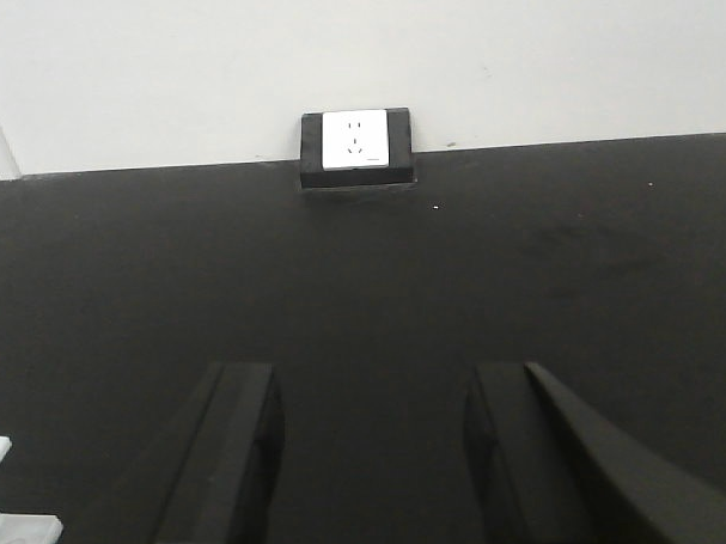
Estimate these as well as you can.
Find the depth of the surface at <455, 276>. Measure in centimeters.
Around 59.5 cm.
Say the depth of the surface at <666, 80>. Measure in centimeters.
75.6 cm, roughly.
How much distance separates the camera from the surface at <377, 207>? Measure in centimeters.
Somewhere near 71.6 cm.
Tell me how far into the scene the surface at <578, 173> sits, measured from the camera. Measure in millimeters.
Somewhere near 738 mm.
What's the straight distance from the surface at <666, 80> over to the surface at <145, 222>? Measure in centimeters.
It comes to 68.5 cm.
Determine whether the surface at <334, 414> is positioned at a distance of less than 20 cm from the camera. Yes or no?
No
